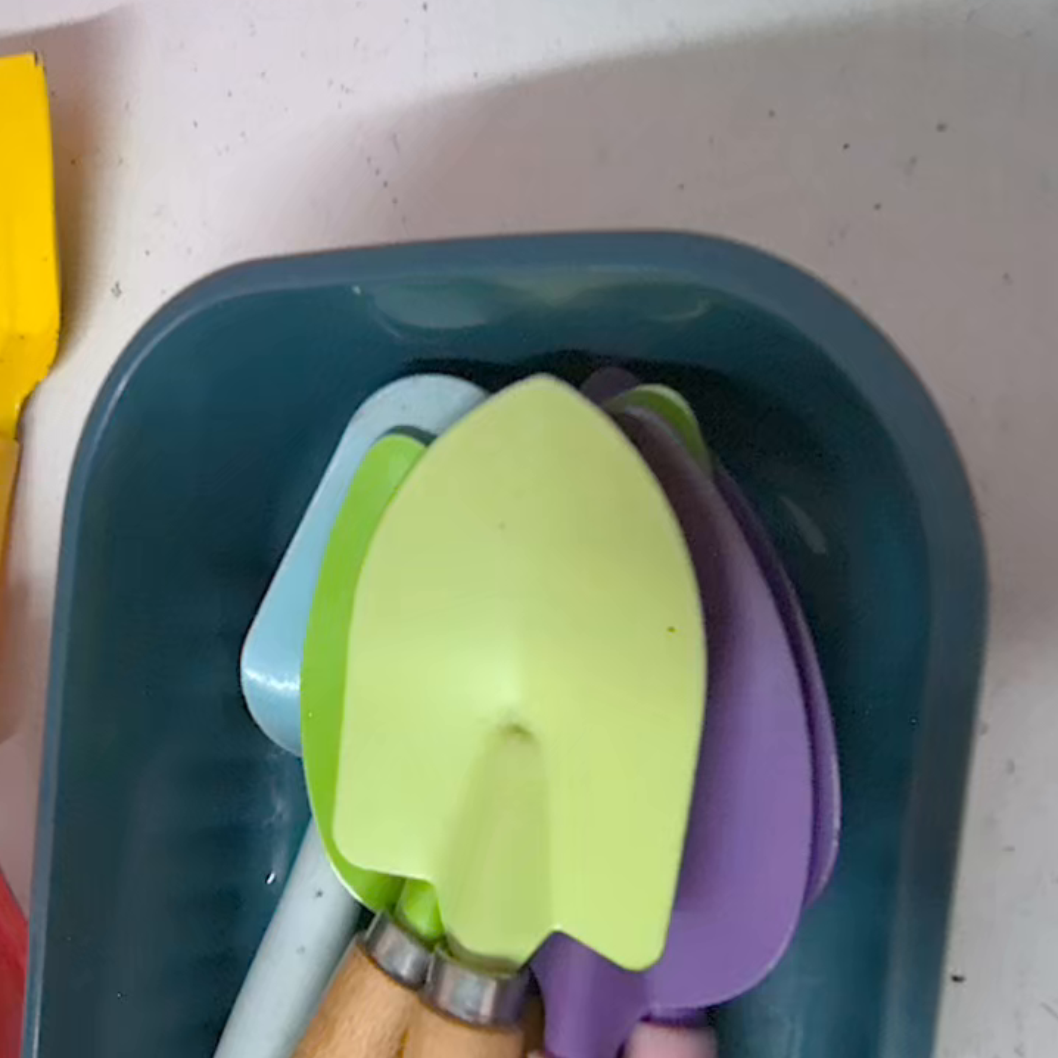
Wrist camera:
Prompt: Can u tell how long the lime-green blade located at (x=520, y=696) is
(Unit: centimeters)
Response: 10.2 centimeters

